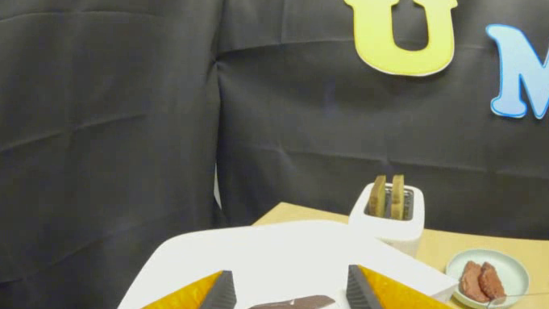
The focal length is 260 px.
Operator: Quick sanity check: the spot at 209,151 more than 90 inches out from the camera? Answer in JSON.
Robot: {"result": false}
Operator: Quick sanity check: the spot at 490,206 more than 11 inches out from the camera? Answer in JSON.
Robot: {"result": true}
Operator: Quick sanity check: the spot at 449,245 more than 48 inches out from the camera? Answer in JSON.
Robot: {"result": false}
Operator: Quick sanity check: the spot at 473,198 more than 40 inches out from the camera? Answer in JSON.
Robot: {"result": false}
